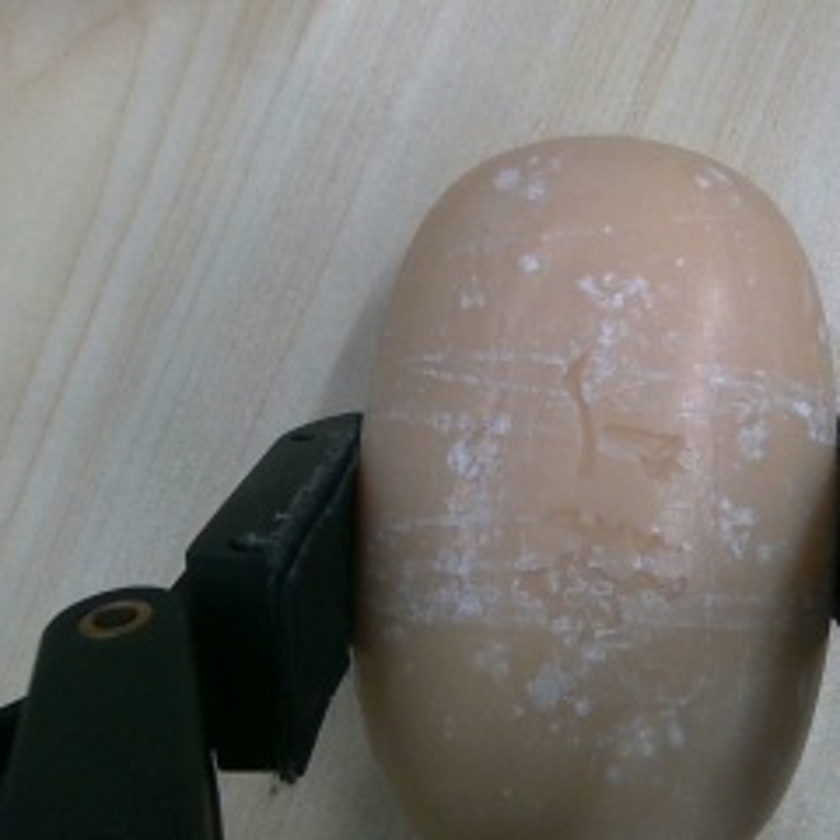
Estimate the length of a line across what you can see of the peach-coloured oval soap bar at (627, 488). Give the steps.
Physical size ≈ 5.2 cm
Edges: (362, 488), (834, 488)
Size in the image = 834 − 362 = 472 px
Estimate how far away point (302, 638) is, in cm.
7.1
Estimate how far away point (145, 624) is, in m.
0.064
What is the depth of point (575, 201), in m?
0.082
